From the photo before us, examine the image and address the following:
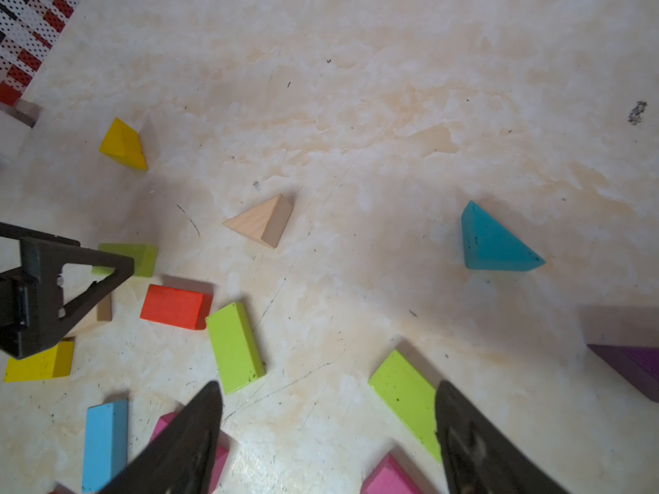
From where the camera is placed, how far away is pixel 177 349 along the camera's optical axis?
0.813 ft

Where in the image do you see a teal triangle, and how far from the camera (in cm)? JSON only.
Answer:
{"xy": [490, 239], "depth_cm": 18.9}

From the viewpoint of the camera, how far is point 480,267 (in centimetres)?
20.7

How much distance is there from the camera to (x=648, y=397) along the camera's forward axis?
0.173 meters

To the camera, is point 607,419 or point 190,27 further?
point 190,27

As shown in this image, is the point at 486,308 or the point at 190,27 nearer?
the point at 486,308

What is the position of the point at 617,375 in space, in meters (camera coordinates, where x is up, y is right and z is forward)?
(-0.076, 0.182, 0.181)

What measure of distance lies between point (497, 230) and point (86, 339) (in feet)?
1.232

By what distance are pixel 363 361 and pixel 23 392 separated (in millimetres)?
340

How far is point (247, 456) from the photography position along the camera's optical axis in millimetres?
213

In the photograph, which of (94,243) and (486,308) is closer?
(486,308)

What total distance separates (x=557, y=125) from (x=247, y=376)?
0.310 meters

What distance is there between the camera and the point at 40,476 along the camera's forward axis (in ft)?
0.796

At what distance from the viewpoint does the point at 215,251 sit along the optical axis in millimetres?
265

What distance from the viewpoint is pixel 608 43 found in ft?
0.776

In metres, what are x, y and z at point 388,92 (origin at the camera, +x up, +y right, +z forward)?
(0.140, 0.057, 0.269)

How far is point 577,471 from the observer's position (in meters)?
0.173
